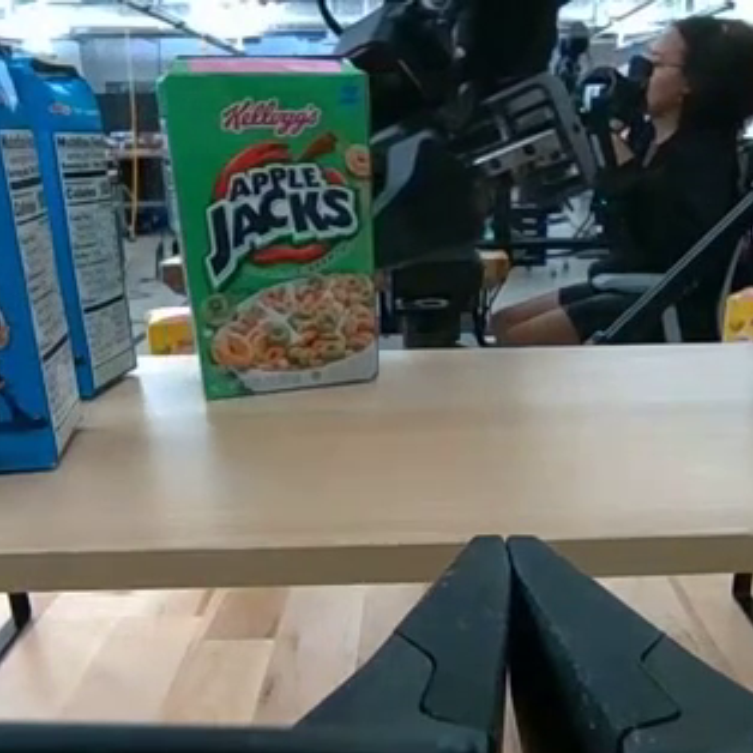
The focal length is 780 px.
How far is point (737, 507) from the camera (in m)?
0.204
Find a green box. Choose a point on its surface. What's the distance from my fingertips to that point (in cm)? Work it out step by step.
Where the fingertips would meet: at (514, 573), depth ~ 11.0 cm
Green box: at (262, 116), depth ~ 27.3 cm
Ahead = object depth - fingertip depth = 27.3 - 11.0 = 16.3 cm
Right of the fingertips ~ -7.4 cm
Down from the fingertips ~ -13.3 cm
Total distance = sqrt(ahead**2 + right**2 + down**2) = sqrt(16.3**2 + (-7.4)**2 + (-13.3)**2) = 22.3 cm
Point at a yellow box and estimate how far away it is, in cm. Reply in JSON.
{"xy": [749, 303], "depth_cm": 63.4}
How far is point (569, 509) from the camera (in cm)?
20.3
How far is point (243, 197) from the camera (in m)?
0.282
